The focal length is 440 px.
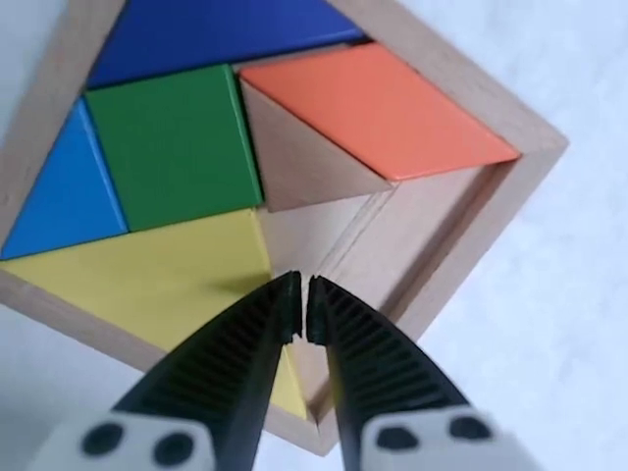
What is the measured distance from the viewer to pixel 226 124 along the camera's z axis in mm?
113

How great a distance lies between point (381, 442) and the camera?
0.072 m

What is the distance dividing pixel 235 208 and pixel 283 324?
34 mm

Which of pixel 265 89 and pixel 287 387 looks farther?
pixel 287 387

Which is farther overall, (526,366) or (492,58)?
(526,366)

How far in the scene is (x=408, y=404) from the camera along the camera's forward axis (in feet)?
0.277

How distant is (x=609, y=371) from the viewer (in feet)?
0.504

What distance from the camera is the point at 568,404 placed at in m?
0.156

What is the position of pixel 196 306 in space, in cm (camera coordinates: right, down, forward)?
(-3.6, 2.1, 12.9)

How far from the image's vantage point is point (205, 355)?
0.309 feet

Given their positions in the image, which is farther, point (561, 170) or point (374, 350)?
point (561, 170)

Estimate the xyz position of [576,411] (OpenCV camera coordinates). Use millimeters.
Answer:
(90, 62, 157)

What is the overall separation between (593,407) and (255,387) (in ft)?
0.427

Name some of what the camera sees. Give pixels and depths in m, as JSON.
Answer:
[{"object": "plain wood-coloured triangle", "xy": [295, 162], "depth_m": 0.117}]

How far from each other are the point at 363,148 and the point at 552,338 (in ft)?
0.303

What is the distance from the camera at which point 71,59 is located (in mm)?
109

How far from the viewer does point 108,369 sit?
136 millimetres
